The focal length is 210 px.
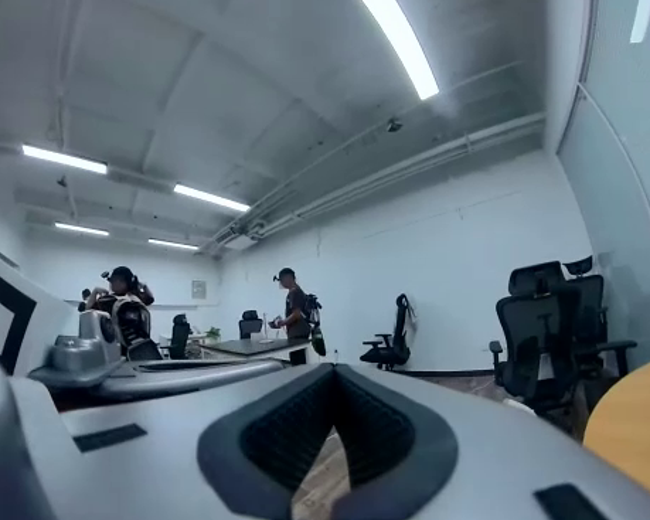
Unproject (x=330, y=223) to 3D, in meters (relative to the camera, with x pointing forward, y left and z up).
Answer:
(3.862, -0.100, 0.673)

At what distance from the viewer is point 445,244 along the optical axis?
2515 mm

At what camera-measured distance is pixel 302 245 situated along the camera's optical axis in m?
4.26

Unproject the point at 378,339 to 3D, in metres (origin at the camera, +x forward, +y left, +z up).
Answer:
(2.918, -0.771, -1.151)

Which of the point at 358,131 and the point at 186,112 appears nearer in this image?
the point at 186,112

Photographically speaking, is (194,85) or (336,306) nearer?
(194,85)

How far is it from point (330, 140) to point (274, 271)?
2.95 metres

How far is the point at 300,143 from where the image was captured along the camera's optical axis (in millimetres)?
3263

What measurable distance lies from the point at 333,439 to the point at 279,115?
376.6 cm

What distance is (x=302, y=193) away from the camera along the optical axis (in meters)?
4.17

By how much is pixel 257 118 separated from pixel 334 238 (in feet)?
7.45

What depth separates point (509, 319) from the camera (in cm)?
96.2

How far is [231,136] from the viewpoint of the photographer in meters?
2.93

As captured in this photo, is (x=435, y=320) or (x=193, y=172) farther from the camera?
(x=193, y=172)

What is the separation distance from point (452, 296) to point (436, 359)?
0.83 m

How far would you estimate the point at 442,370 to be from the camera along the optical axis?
229.4 cm

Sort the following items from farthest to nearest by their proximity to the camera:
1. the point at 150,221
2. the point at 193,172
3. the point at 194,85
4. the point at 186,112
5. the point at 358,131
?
the point at 150,221
the point at 193,172
the point at 358,131
the point at 186,112
the point at 194,85

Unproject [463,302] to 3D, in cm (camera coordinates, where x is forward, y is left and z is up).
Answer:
(226.9, -167.8, -51.6)

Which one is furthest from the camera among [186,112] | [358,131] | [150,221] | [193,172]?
[150,221]

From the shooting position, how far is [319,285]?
3819 millimetres

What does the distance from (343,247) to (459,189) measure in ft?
6.52

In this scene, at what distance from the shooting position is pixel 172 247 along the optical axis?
552.8 centimetres

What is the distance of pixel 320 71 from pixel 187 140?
2.24m
